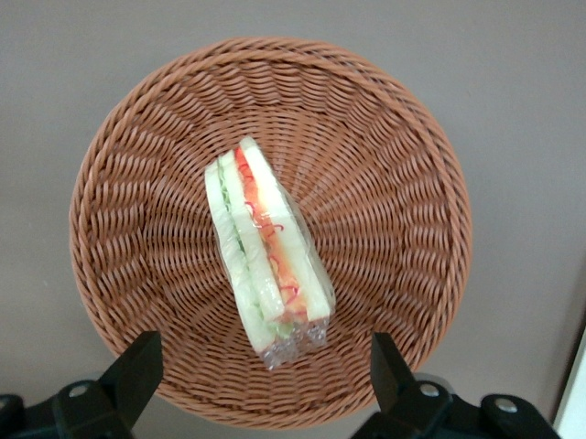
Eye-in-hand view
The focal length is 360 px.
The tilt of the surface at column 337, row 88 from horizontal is 66°.
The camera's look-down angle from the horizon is 82°.
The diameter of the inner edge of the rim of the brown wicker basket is 27.2 cm.
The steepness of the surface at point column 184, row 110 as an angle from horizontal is 61°.
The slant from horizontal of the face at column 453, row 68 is 0°.
